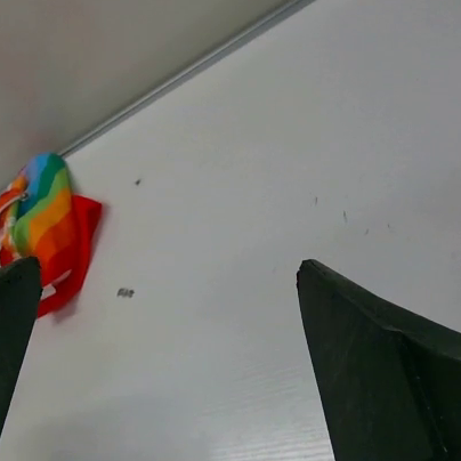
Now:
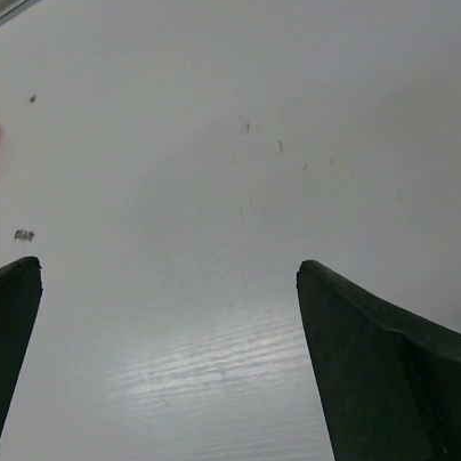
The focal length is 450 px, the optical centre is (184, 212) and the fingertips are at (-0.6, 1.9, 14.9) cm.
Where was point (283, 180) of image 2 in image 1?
[347, 244]
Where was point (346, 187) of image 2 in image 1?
[403, 249]
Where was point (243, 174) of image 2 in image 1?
[312, 239]
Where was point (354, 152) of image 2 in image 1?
[410, 219]
